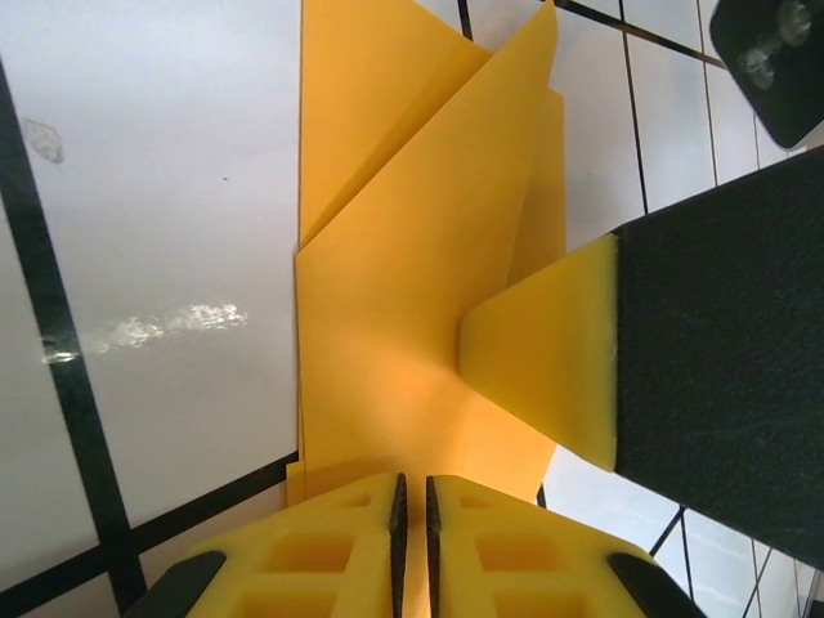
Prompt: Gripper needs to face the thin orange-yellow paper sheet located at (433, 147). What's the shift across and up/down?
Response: right 0.004 m / up 0.055 m

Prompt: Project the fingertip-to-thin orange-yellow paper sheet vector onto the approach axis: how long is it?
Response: 0.050 m

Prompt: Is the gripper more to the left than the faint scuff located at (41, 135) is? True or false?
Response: false

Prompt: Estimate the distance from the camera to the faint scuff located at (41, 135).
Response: 0.066 m

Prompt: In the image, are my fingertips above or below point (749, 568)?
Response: above

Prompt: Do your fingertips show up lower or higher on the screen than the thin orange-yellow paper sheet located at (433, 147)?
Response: lower

